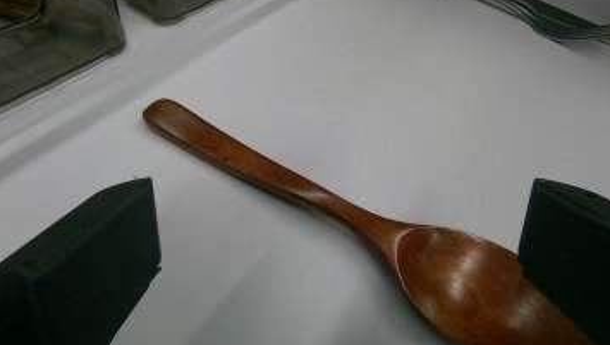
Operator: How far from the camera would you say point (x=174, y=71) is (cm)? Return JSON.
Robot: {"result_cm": 18.6}
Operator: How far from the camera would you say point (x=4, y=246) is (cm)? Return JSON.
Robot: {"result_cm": 12.3}
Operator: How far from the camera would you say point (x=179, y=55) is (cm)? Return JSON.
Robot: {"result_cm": 19.3}
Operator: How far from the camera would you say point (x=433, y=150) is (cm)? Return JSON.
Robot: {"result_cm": 17.4}
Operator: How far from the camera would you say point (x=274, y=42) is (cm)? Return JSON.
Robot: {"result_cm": 21.1}
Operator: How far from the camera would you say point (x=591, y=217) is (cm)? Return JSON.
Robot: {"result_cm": 6.8}
